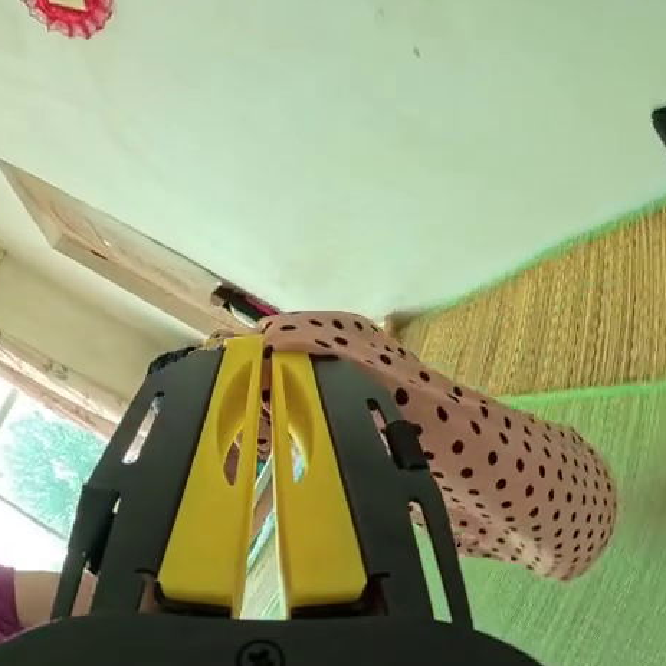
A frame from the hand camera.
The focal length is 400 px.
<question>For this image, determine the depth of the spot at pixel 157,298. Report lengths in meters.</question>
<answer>Relative to the camera, the spot at pixel 157,298 sits at a depth of 2.292 m.</answer>
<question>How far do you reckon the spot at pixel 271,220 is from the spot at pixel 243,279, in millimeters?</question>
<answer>The direct distance between the spot at pixel 271,220 and the spot at pixel 243,279 works out to 451 mm.</answer>
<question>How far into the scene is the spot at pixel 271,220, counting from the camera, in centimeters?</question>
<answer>Seen from the camera, the spot at pixel 271,220 lies at a depth of 105.4 cm.</answer>
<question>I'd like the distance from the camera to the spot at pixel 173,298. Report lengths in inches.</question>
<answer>Looking through the camera, the spot at pixel 173,298 is about 91.4 in away.</answer>
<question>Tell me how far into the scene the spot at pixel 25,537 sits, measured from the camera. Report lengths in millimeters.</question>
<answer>The z-distance from the camera to the spot at pixel 25,537 is 2678 mm.</answer>
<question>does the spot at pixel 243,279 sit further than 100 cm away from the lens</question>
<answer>Yes.</answer>
